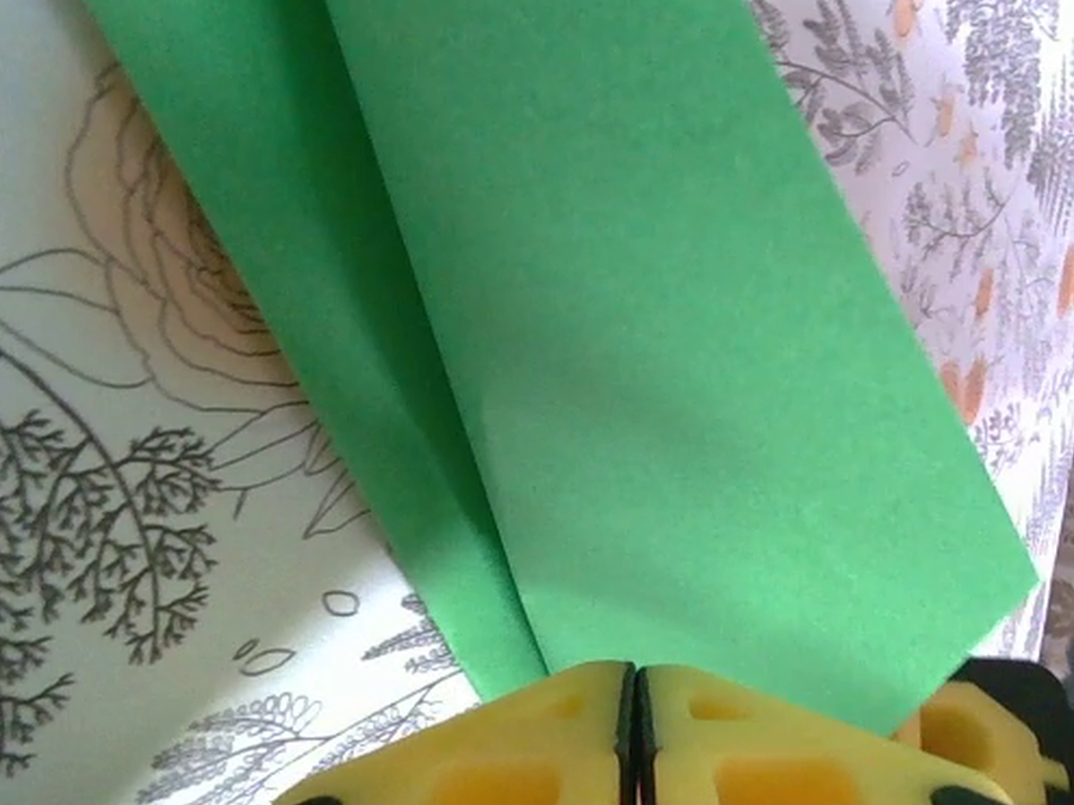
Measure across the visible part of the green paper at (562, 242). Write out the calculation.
Actual span: about 5.7 cm
Opposite edges: (305, 383), (795, 116)
Apparent span = sqrt((795 - 305)^2 + (383 - 116)^2) = 558 px
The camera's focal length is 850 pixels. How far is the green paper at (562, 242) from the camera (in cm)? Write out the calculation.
Depth = focal length * actual span / apparent span = 850 * 5.7 / 558 = 8.7 cm
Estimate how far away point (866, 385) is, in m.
0.086
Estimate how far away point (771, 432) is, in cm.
8.9
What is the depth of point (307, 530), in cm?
9.5
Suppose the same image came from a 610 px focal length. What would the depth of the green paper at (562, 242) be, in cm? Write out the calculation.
Depth = focal length * actual span / apparent span = 610 * 5.7 / 558 = 6.2 cm
